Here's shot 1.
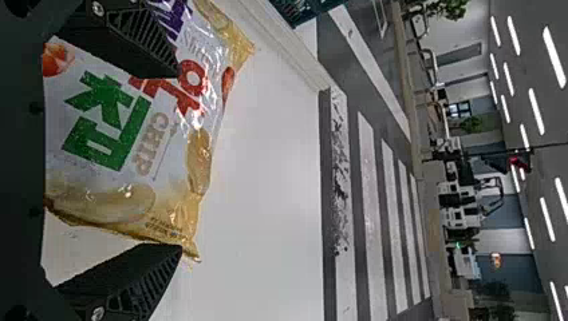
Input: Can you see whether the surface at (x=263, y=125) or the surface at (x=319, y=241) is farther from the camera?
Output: the surface at (x=319, y=241)
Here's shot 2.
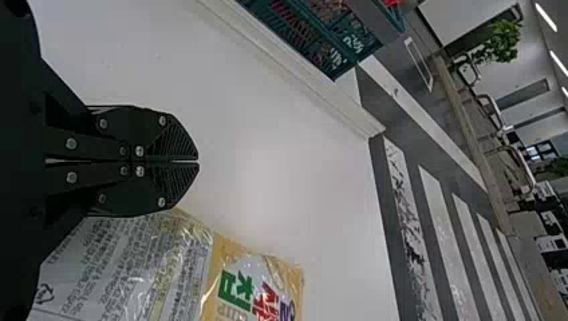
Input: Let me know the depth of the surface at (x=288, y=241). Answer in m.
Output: about 0.33 metres
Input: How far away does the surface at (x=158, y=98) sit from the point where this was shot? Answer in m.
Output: about 0.28 metres
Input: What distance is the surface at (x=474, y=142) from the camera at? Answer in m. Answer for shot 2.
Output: about 6.13 metres
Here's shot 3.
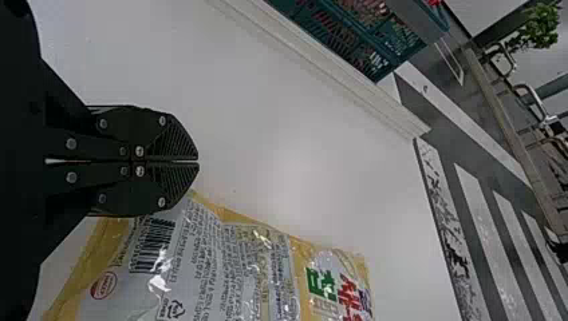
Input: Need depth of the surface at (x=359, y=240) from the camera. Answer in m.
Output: about 0.35 metres
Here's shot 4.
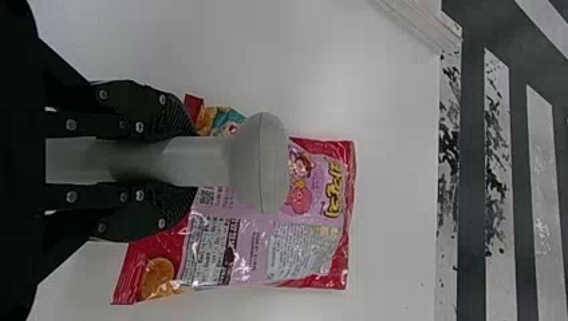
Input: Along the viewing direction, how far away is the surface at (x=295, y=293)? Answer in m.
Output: about 0.33 metres
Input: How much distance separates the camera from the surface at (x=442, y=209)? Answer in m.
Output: about 1.75 metres
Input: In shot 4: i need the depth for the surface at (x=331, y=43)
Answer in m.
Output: about 0.41 metres
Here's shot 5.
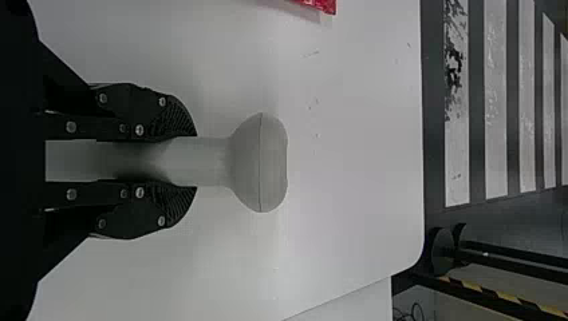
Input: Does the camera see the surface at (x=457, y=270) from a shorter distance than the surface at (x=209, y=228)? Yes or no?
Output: no
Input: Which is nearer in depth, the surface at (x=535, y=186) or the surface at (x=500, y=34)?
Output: the surface at (x=500, y=34)
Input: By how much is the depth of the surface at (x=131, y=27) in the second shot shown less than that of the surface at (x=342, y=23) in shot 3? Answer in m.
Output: 0.16 metres
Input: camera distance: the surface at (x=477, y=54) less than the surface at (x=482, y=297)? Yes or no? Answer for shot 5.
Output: no
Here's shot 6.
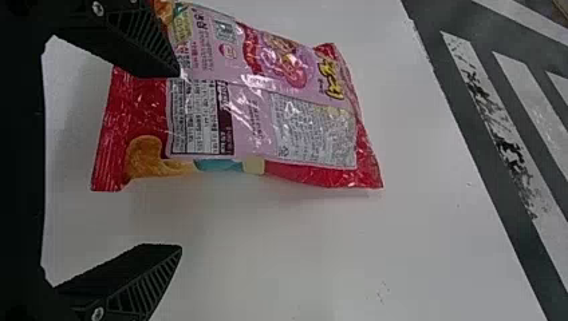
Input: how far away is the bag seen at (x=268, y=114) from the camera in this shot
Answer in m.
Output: about 0.22 metres
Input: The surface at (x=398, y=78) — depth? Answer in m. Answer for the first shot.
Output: about 6.30 metres
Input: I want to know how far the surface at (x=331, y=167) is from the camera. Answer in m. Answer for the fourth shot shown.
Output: about 0.32 metres
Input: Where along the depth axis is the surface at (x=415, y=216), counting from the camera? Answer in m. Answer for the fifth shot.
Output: about 0.43 metres
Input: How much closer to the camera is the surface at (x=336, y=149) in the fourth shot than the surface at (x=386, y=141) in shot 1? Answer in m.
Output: 3.99 metres
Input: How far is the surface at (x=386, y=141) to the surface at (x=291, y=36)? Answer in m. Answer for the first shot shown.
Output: about 4.15 metres
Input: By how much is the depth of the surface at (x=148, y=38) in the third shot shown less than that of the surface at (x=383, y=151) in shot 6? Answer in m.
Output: 0.06 metres
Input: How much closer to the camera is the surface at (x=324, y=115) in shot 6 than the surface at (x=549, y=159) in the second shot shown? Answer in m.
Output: 10.52 metres
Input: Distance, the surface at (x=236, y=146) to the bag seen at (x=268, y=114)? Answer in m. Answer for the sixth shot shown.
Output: about 0.04 metres
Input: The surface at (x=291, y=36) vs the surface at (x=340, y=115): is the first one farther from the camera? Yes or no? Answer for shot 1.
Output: no
